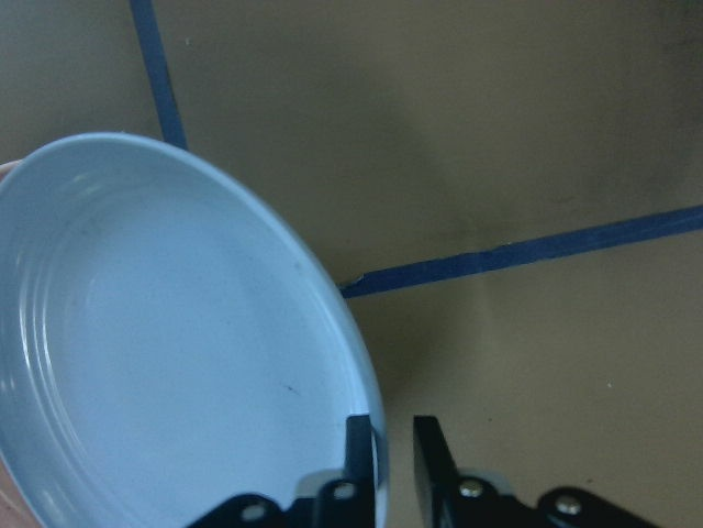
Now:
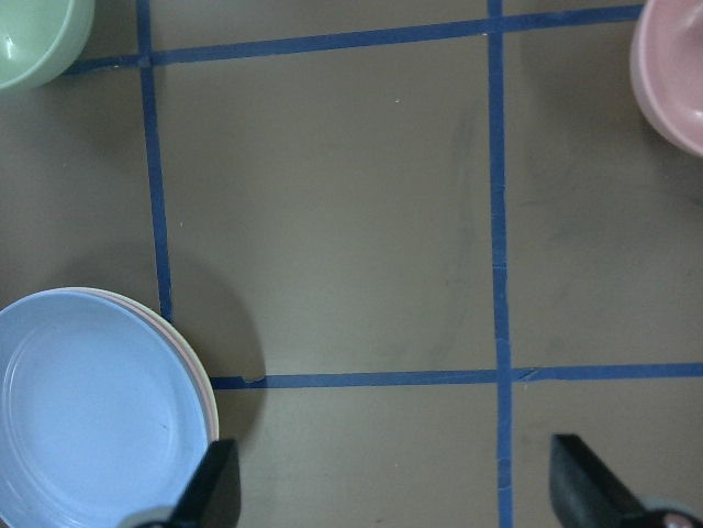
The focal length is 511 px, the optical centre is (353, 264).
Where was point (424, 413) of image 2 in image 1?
[648, 289]
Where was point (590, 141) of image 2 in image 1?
out of view
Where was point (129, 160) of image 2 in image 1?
out of view
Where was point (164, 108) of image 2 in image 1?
out of view
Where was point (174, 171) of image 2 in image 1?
out of view
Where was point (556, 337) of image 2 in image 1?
out of view
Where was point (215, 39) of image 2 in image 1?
out of view
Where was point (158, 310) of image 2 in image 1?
hidden
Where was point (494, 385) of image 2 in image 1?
out of view
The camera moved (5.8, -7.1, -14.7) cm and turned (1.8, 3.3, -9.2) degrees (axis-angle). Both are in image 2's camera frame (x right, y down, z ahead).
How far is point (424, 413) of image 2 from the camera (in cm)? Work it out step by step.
Same point in image 1: (648, 289)
Lens distortion: small
Corrected for the turn = (648, 289) rotated by (-1.8, -3.3, 9.2) degrees = (602, 347)
Disparity in x = 602 - 424 = 178 px
Pixels from centre = 602 - 353 = 249 px
Depth = (focal length * move right - pixels from centre * move ahead) / disparity = (511 * 5.8 - 249 * (-14.7)) / 178 = (2963.8 - (-3660.3)) / 178 = 6624.1 / 178 = 37.2 cm
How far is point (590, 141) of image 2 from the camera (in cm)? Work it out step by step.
Same point in image 1: out of view, so can't triangulate
Estimated depth: about 34.0 cm
